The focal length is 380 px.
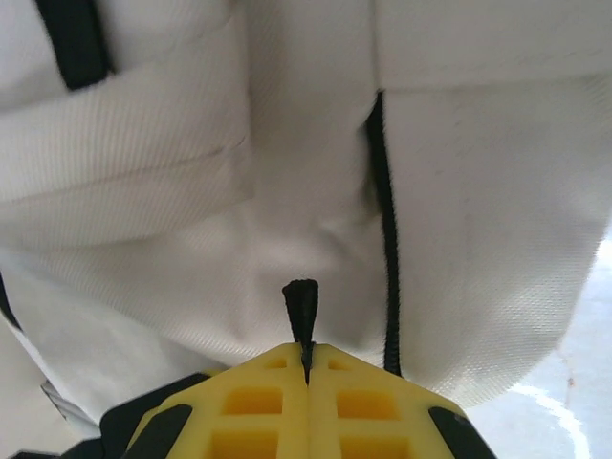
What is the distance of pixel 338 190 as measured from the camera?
9.6cm

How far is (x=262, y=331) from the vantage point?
0.118 m

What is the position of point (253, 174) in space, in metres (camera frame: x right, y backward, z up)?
(-0.013, -0.098, 0.014)

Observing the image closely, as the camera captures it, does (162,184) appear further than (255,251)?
No

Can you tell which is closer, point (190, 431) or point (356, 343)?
point (190, 431)

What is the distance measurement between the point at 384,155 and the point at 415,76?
0.74 inches

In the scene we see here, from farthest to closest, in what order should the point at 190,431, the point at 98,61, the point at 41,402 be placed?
the point at 41,402
the point at 98,61
the point at 190,431

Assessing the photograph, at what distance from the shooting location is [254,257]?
11.1 centimetres

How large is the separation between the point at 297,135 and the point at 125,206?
0.045m

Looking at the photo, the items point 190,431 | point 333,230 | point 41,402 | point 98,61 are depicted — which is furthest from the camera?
point 41,402

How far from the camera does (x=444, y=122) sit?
0.266 feet

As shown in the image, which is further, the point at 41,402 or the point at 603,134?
the point at 41,402

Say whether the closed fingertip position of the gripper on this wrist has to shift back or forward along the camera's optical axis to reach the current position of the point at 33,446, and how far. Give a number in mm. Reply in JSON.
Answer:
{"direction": "forward", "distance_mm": 529}

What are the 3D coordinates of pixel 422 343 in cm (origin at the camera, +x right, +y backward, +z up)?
(3.3, -10.3, -3.1)

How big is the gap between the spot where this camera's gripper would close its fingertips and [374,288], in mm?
29

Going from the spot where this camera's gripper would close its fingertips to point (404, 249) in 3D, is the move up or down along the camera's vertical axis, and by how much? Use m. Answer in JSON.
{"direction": "up", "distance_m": 0.029}

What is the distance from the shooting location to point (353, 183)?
9.5cm

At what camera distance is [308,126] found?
0.091 m

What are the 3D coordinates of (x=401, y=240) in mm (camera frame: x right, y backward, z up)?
(25, -95, -3)

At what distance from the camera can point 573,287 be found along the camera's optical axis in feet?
0.305

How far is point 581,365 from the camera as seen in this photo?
11.4cm

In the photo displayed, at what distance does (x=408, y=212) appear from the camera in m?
0.092

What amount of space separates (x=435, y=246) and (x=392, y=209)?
14 millimetres

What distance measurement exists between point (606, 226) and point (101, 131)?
0.395 feet

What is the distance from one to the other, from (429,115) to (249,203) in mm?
51

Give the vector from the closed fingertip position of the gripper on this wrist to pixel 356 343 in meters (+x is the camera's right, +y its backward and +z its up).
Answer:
(0.015, -0.021, -0.001)
